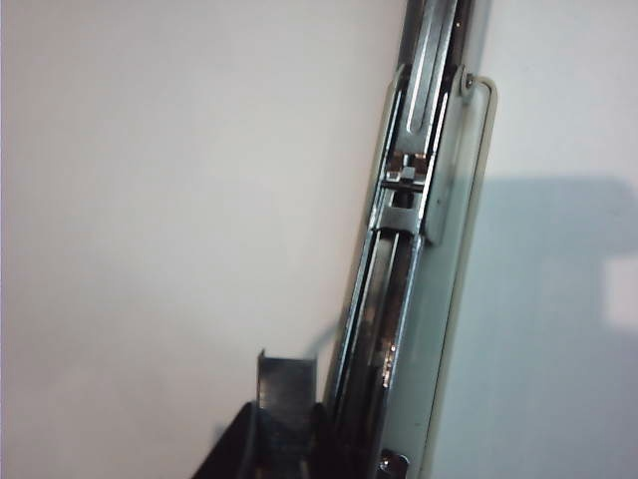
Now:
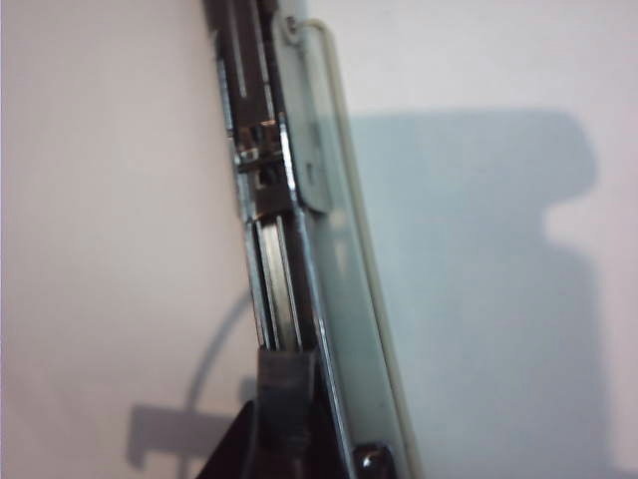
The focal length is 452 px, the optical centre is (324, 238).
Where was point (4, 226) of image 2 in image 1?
[164, 223]
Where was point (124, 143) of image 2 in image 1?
[277, 162]
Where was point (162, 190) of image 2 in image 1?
[308, 204]
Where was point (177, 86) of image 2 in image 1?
[330, 117]
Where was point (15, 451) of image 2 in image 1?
[145, 423]
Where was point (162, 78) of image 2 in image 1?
[318, 110]
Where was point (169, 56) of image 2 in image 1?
[326, 92]
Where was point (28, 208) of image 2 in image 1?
[187, 210]
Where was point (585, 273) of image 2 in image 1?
out of view
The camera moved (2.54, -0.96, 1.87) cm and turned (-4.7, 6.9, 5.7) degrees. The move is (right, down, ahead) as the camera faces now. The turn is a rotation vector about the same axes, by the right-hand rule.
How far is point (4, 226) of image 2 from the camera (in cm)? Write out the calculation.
Same point in image 1: (164, 223)
Lens distortion: small
With the camera's turn undone = (164, 223) rotated by (4.7, -6.9, -5.7) degrees = (96, 204)
Parallax in x = 96 - 4 = 92 px
Pixels from centre = 96 - 324 = -228 px
Depth = (focal length · move right - pixels from centre · move ahead) / parallax = (452 · 2.54 - (-228) · 1.87) / 92 = (1148.08 - (-426.36)) / 92 = 1574.44 / 92 = 17.1 cm
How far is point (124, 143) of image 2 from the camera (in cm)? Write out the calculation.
Same point in image 1: (277, 162)
Lens distortion: small
With the camera's turn undone = (277, 162) rotated by (4.7, -6.9, -5.7) degrees = (210, 129)
Parallax in x = 210 - 124 = 86 px
Pixels from centre = 210 - 324 = -114 px
Depth = (focal length · move right - pixels from centre · move ahead) / parallax = (452 · 2.54 - (-114) · 1.87) / 86 = (1148.08 - (-213.18)) / 86 = 1361.26 / 86 = 15.8 cm
